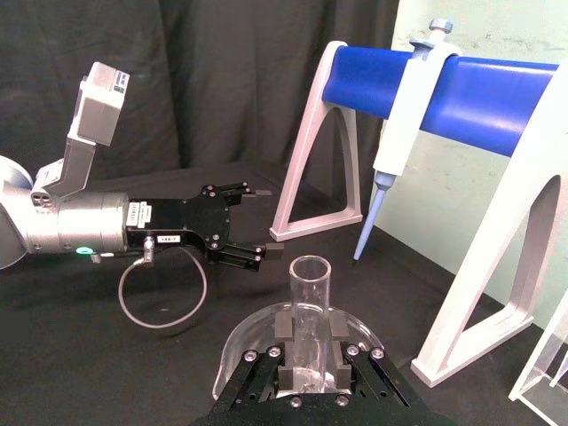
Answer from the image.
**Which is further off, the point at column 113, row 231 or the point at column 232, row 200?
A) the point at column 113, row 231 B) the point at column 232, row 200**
B

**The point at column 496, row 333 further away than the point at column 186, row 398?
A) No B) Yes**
B

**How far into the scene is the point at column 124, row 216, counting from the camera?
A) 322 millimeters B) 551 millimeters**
A

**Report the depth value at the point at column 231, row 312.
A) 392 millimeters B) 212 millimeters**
A

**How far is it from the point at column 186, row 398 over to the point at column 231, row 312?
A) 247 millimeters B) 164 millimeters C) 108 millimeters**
C

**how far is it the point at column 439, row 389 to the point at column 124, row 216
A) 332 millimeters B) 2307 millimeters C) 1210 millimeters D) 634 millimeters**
A

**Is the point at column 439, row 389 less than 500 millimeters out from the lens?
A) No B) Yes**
B

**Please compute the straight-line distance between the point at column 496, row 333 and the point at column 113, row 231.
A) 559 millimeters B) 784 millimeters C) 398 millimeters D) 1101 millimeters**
C

